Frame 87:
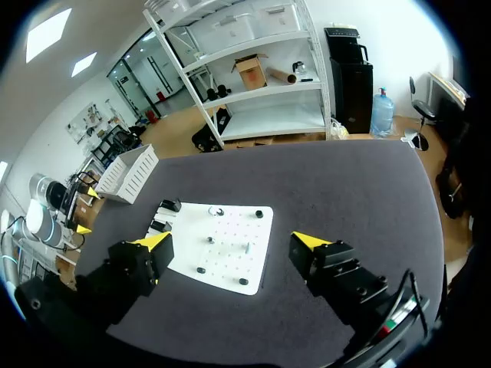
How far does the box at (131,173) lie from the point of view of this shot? 476 mm from the camera.
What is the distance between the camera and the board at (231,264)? Roughly 244 mm from the viewpoint.
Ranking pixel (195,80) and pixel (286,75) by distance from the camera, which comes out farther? Pixel (195,80), by depth.
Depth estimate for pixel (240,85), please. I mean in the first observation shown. About 1442 mm.
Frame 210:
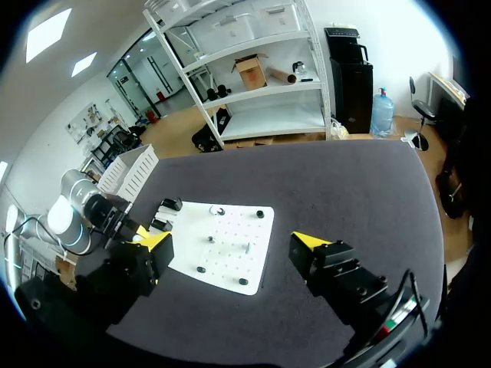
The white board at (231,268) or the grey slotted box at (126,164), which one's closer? Going with the white board.
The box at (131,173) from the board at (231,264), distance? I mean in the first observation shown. Roughly 452 mm in a straight line.
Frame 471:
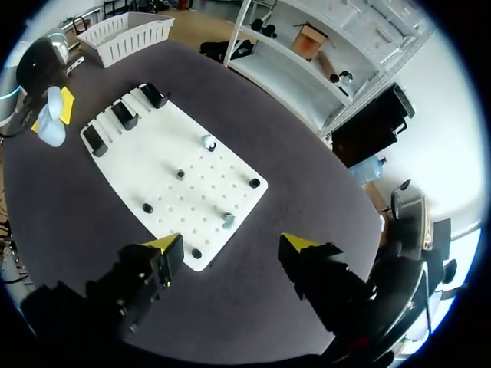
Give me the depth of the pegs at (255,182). It's 227 mm away.
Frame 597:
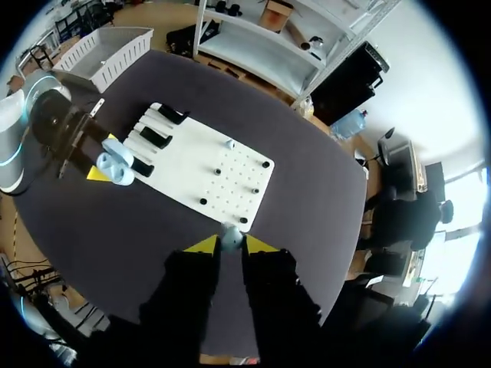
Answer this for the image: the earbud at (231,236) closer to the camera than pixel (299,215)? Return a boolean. True
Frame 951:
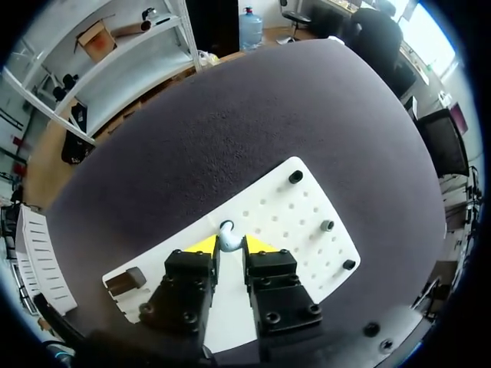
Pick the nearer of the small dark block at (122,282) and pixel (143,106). The small dark block at (122,282), I think.
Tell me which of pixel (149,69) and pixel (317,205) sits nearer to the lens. Going with pixel (317,205).
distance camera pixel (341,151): The depth is 170 mm.
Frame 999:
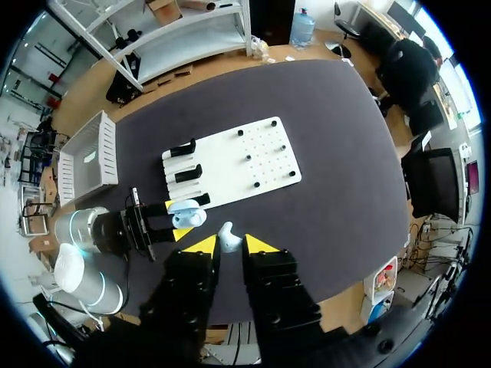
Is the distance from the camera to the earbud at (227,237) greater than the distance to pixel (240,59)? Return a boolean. False
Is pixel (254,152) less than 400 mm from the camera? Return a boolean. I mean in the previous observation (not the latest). True
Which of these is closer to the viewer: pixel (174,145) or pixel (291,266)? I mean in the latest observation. pixel (291,266)
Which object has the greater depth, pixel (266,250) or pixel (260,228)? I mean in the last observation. The more distant is pixel (260,228).
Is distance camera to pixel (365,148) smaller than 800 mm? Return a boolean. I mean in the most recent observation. True
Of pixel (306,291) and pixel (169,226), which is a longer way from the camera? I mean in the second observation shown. Pixel (169,226), it's more distant.
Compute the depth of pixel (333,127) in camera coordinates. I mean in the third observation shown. Its depth is about 1111 mm.
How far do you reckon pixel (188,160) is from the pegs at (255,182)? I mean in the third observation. Approximately 96 mm.
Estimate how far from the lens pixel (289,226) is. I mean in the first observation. About 258 mm.
